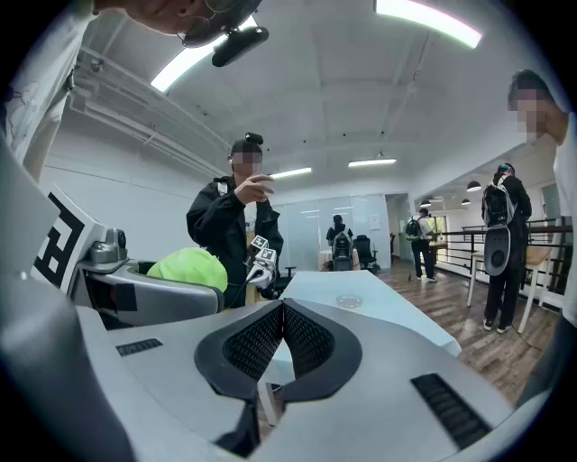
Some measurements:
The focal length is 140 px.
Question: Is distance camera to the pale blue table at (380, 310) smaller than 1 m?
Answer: yes

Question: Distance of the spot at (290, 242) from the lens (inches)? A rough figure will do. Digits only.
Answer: 170

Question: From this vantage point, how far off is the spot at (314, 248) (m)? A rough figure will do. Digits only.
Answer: 4.15

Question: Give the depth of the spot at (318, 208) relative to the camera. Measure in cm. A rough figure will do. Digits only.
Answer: 417

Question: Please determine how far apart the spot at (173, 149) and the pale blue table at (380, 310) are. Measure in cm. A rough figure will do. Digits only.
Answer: 325

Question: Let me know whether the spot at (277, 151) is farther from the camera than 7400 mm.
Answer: no

